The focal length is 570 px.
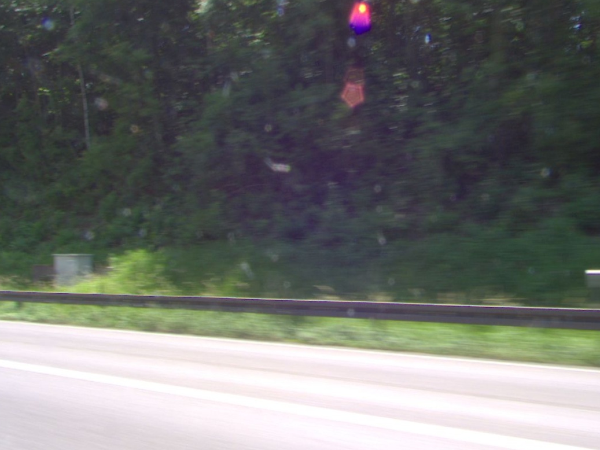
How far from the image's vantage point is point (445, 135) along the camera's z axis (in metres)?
17.7

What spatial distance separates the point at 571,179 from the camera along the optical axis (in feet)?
47.5

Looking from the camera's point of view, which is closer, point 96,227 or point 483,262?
point 483,262

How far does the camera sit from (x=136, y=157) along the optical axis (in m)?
28.6

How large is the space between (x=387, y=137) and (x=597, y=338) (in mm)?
12657

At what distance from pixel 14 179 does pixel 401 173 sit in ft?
84.5

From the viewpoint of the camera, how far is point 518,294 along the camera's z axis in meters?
11.6

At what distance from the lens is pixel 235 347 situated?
10.1 metres

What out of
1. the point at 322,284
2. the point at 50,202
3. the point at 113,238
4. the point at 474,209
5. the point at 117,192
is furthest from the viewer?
the point at 50,202

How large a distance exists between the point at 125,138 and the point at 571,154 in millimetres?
20643

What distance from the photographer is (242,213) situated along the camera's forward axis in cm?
2208

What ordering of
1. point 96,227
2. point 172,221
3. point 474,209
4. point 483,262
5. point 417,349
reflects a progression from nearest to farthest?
1. point 417,349
2. point 483,262
3. point 474,209
4. point 172,221
5. point 96,227

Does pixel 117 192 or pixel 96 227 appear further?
pixel 117 192

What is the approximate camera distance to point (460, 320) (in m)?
9.28

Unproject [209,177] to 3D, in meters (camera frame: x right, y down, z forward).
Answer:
(-3.57, -1.82, 23.14)

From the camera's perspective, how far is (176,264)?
722 inches

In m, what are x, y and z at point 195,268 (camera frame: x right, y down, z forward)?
(-3.09, 1.27, 17.15)

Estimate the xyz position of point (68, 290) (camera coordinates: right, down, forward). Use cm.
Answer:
(-682, 187, 1715)

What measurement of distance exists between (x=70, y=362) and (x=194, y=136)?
1675cm

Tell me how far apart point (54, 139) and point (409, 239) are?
26.2 meters

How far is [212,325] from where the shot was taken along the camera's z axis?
12.1 meters

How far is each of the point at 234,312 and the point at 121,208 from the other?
628 inches

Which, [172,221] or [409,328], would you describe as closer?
[409,328]
